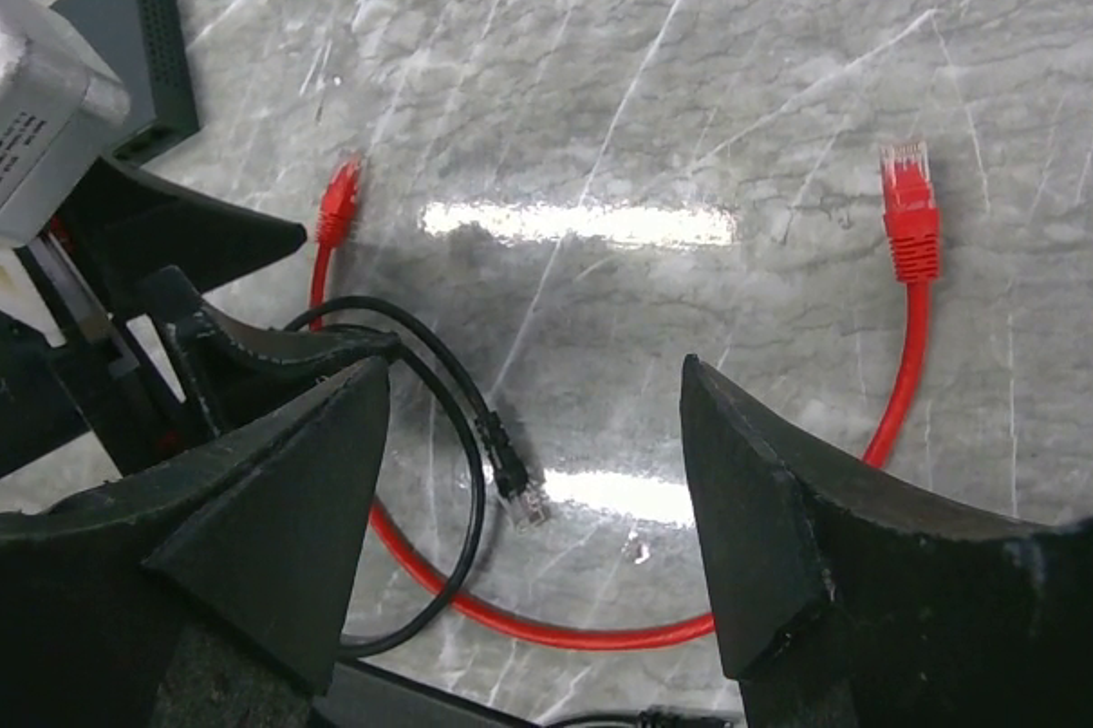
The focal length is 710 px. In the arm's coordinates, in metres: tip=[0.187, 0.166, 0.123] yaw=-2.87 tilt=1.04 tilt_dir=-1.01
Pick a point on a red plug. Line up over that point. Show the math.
Red plug: pixel (909, 196)
Where the gripper would land: (684, 370)
Gap right in the picture ~ 0.074 m
Gap up in the picture ~ 0.052 m
Picture right, in the arm's axes = (cos(yaw), sin(yaw)) = (cos(-2.87), sin(-2.87)) = (-0.963, -0.268)
Picture up, in the arm's axes = (-sin(yaw), cos(yaw)) = (0.268, -0.963)
Move = gap right * picture right + gap up * picture up = 0.074 * (-0.963, -0.268) + 0.052 * (0.268, -0.963) = (-0.057, -0.070) m
New position = tip + move = (0.187, 0.166) + (-0.057, -0.070) = (0.130, 0.096) m
Distance to move = sqrt((-0.057)**2 + (-0.070)**2) = 0.090 m
Lined up before the move (within 0.02 m)? 0.090 >= 0.02, so no
